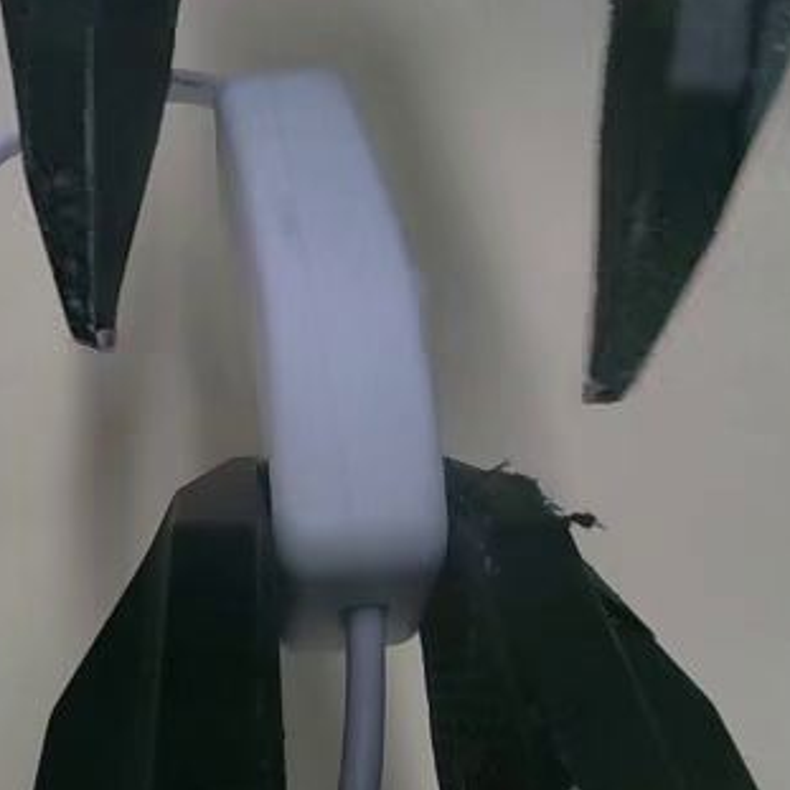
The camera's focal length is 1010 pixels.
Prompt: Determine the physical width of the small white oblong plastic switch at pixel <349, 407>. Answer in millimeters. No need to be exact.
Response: 13mm wide.

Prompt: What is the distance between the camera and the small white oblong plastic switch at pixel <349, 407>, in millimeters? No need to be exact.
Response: I'd say 79mm.

